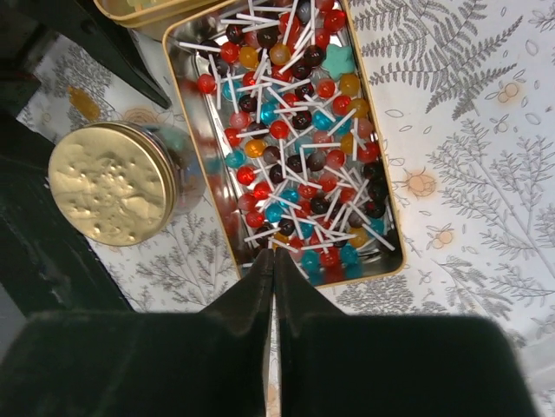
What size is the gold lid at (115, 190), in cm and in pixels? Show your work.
Physical size ≈ 7.9 cm
Edge pixels: (84, 128), (140, 240)
Apparent size = √((140 - 84)² + (240 - 128)²) = 125 px
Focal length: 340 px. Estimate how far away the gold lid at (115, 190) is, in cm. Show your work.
Distance = focal length · physical size / apparent size = 340 · 7.9 / 125 = 21.5 cm
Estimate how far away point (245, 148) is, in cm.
25.3
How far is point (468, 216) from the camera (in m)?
0.25
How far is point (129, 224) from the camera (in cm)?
22.7
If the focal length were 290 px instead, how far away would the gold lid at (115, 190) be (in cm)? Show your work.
Distance = focal length · physical size / apparent size = 290 · 7.9 / 125 = 18.3 cm
